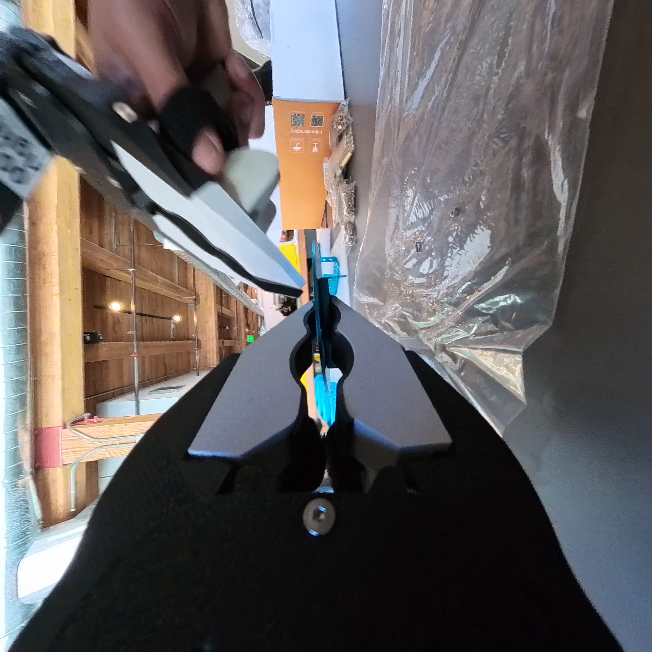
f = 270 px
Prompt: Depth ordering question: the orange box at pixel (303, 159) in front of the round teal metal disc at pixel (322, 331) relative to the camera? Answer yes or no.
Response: no

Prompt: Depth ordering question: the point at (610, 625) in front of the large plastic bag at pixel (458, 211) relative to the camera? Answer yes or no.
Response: yes

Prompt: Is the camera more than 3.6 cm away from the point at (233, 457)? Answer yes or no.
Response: yes

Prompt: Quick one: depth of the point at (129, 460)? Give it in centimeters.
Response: It's 6.2 cm away.

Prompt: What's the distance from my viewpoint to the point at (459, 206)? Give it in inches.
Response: Looks like 5.1 in.

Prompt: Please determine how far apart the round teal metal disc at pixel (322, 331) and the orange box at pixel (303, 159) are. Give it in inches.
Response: That's roughly 14.8 in.

